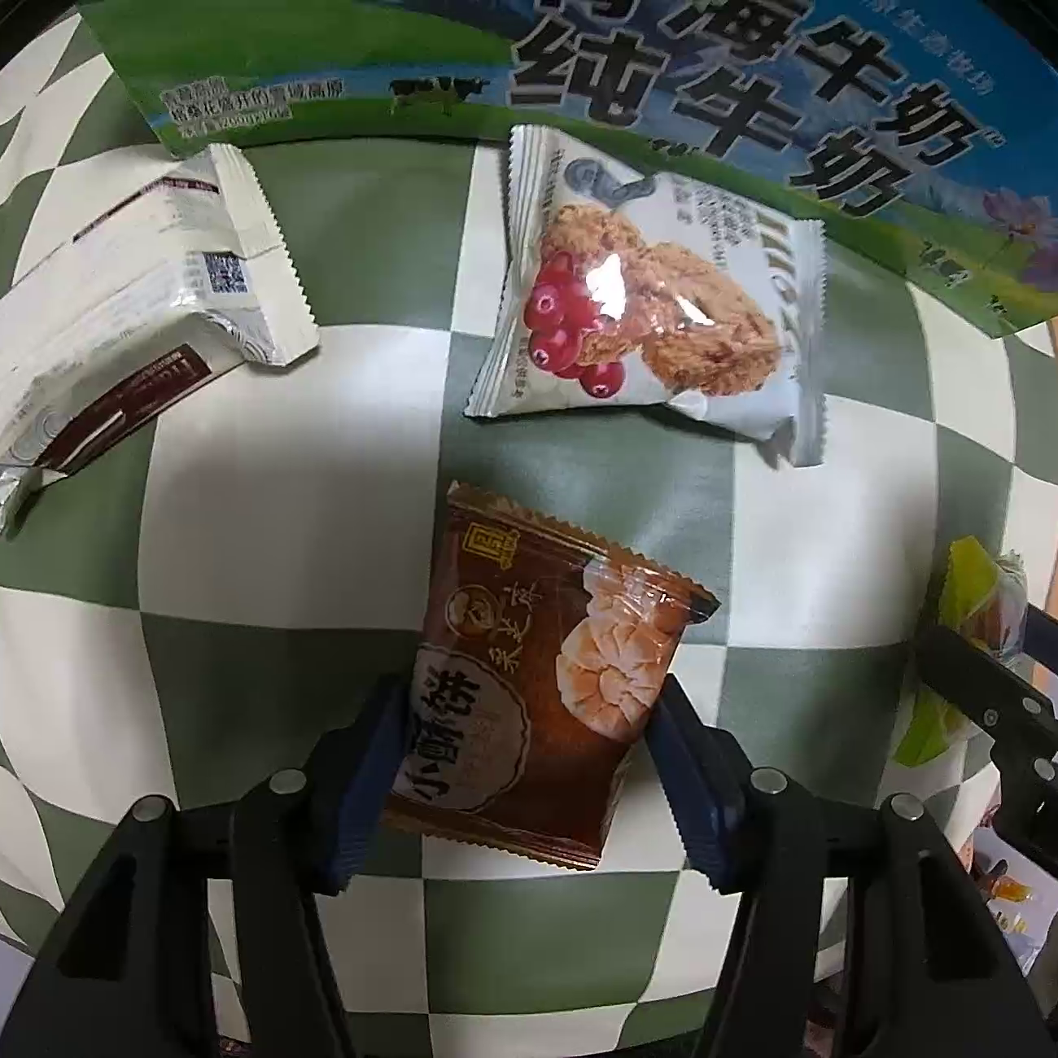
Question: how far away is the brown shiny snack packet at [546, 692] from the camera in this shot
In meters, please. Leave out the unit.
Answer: 0.095

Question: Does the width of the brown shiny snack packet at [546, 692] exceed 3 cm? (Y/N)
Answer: Y.

